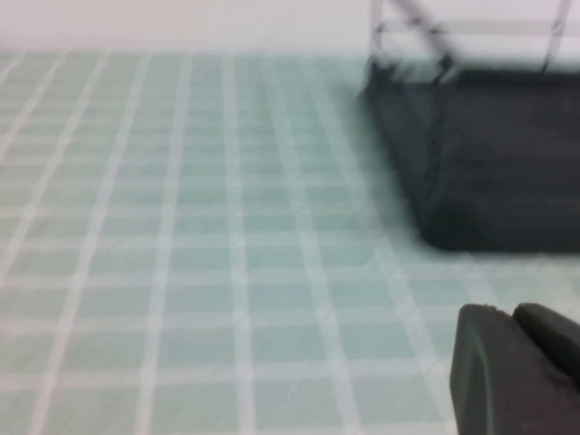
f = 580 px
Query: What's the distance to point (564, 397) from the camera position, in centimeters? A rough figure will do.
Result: 8
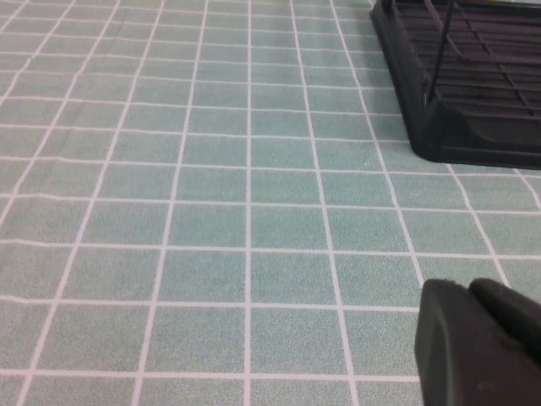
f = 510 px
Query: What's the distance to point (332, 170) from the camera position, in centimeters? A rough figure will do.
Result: 39
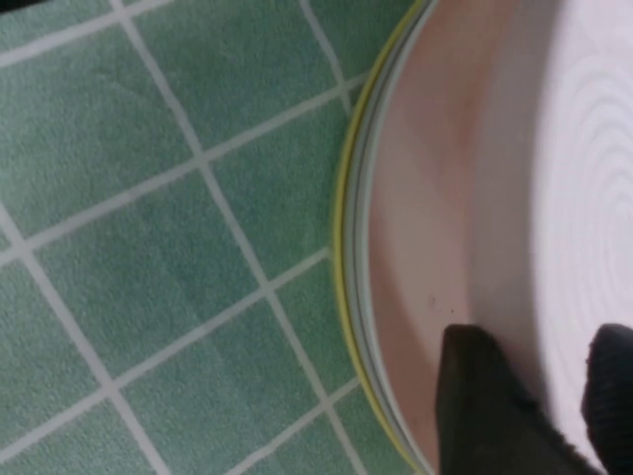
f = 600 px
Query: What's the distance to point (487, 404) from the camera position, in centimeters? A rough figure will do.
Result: 8
